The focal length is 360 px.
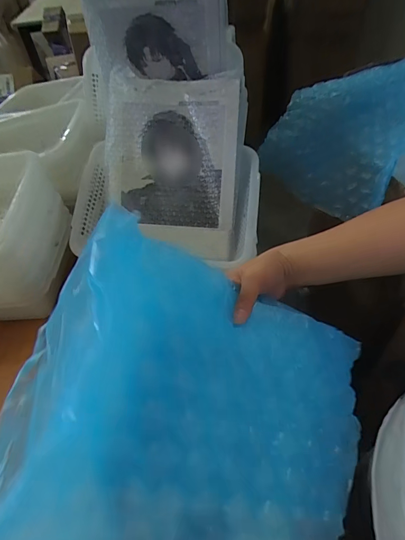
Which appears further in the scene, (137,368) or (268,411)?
(268,411)

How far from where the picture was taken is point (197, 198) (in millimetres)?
716

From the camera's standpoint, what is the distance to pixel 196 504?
308mm

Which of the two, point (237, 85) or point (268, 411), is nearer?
point (268, 411)

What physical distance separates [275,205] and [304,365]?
1547 millimetres

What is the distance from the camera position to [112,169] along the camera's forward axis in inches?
28.78

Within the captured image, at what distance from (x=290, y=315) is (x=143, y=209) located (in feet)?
1.377

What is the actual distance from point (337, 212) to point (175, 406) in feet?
2.259

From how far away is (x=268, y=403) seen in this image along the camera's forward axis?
0.355 metres

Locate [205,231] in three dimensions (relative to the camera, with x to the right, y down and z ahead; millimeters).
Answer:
(7, -77, 718)

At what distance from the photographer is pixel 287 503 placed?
34.5 cm

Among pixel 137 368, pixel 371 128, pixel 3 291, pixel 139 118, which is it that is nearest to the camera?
pixel 137 368

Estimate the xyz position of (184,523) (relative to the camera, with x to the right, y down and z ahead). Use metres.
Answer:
(-0.015, 0.212, 0.302)

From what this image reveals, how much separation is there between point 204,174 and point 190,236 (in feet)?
0.410

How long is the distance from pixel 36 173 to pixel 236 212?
38.8 cm

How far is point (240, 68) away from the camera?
68.9 cm

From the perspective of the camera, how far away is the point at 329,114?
0.813 m

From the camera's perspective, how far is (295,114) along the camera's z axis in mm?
824

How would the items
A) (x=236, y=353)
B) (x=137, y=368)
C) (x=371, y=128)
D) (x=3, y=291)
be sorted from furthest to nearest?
(x=371, y=128), (x=3, y=291), (x=236, y=353), (x=137, y=368)

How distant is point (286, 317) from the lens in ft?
1.349

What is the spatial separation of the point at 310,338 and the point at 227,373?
120mm

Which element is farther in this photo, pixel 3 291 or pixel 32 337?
pixel 32 337

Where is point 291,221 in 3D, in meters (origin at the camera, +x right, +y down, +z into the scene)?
(0.488, -0.265, 1.978)
